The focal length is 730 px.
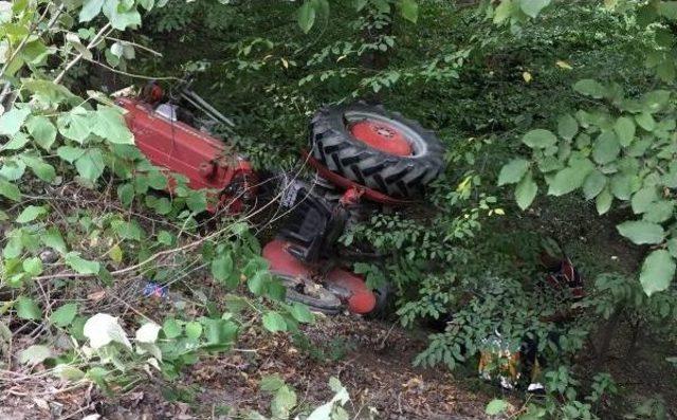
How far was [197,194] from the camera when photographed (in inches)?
123

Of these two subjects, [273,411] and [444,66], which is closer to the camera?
[273,411]

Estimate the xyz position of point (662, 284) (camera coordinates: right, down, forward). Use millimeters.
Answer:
(728, 166, 1637)

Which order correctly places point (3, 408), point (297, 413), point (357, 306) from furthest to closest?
point (357, 306) > point (297, 413) > point (3, 408)

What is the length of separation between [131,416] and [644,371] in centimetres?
427

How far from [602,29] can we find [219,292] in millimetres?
3110

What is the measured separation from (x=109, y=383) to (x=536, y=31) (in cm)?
362

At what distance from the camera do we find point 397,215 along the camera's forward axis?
4625mm

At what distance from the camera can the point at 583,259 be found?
448 centimetres

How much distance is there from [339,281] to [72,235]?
7.96ft

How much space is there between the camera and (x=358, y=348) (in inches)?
185

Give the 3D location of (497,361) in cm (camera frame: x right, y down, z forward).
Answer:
(92, 87, 419)

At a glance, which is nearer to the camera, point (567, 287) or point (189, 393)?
point (189, 393)

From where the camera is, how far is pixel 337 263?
5.23m

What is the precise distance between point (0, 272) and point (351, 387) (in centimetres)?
200

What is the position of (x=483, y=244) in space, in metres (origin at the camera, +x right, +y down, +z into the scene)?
(0.86, 0.21, 4.32)

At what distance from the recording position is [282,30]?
18.1 ft

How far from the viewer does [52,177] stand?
8.23 feet

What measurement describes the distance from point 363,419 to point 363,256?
189 centimetres

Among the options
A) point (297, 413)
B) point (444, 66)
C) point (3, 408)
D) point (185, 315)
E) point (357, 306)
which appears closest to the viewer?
point (3, 408)

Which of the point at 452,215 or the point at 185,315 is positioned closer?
the point at 185,315

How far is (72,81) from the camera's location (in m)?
4.91

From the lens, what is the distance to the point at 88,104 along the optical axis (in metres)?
2.41
